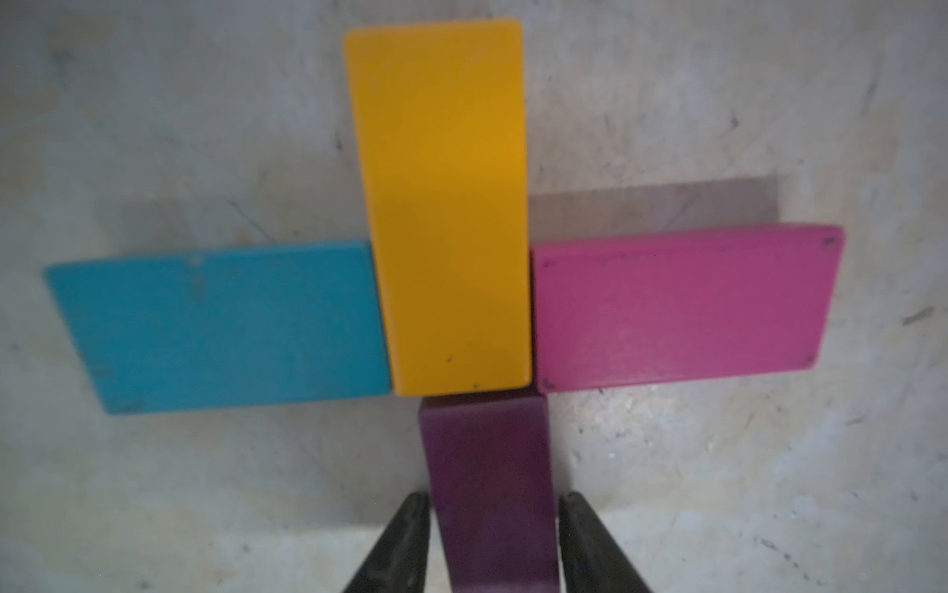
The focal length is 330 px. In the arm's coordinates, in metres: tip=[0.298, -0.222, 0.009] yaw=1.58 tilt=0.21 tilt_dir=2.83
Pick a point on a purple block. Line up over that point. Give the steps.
Purple block: pixel (487, 452)
Going straight down, the gripper lands at: (483, 498)
Error right in the image ≈ -0.001 m
Error up in the image ≈ 0.027 m
Image right, in the arm's axes = (cos(yaw), sin(yaw)) = (cos(1.58), sin(1.58)) = (-0.009, 1.000)
Image up, in the arm's axes = (-sin(yaw), cos(yaw)) = (-1.000, -0.009)
Move = error right * image right + error up * image up = -0.001 * (-0.009, 1.000) + 0.027 * (-1.000, -0.009) = (-0.027, -0.001) m
Goal = tip + move = (0.298, -0.222) + (-0.027, -0.001) = (0.271, -0.223) m
Distance to move = sqrt((-0.027)^2 + (-0.001)^2) = 0.027 m
Lined up before moving (within 0.02 m)? 0.027 >= 0.02, so no
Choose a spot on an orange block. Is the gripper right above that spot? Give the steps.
Orange block: pixel (441, 205)
Going straight down, the gripper lands at: (483, 498)
Error right in the image ≈ -0.008 m
Error up in the image ≈ 0.075 m
Image right, in the arm's axes = (cos(yaw), sin(yaw)) = (cos(1.58), sin(1.58)) = (-0.009, 1.000)
Image up, in the arm's axes = (-sin(yaw), cos(yaw)) = (-1.000, -0.009)
Move = error right * image right + error up * image up = -0.008 * (-0.009, 1.000) + 0.075 * (-1.000, -0.009) = (-0.075, -0.009) m
Goal = tip + move = (0.298, -0.222) + (-0.075, -0.009) = (0.223, -0.231) m
Distance to move = sqrt((-0.075)^2 + (-0.009)^2) = 0.076 m
Lined up (within 0.02 m)? 0.076 >= 0.02, so no
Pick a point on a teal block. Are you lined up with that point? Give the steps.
Teal block: pixel (215, 329)
Going straight down, the gripper lands at: (483, 498)
Error right in the image ≈ -0.052 m
Error up in the image ≈ 0.054 m
Image right, in the arm's axes = (cos(yaw), sin(yaw)) = (cos(1.58), sin(1.58)) = (-0.009, 1.000)
Image up, in the arm's axes = (-sin(yaw), cos(yaw)) = (-1.000, -0.009)
Move = error right * image right + error up * image up = -0.052 * (-0.009, 1.000) + 0.054 * (-1.000, -0.009) = (-0.054, -0.052) m
Goal = tip + move = (0.298, -0.222) + (-0.054, -0.052) = (0.244, -0.274) m
Distance to move = sqrt((-0.054)^2 + (-0.052)^2) = 0.075 m
Lined up (within 0.02 m)? 0.075 >= 0.02, so no
